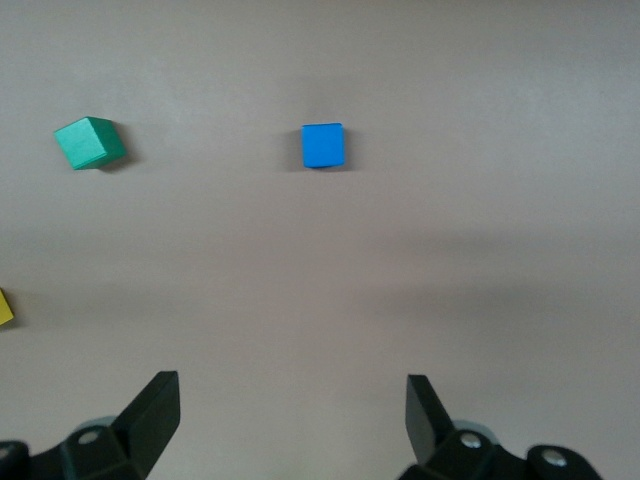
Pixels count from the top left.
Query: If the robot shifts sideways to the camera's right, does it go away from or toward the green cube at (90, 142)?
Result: Away from
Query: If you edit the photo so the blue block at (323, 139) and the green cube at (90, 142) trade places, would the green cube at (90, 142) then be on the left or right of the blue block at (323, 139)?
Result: Right
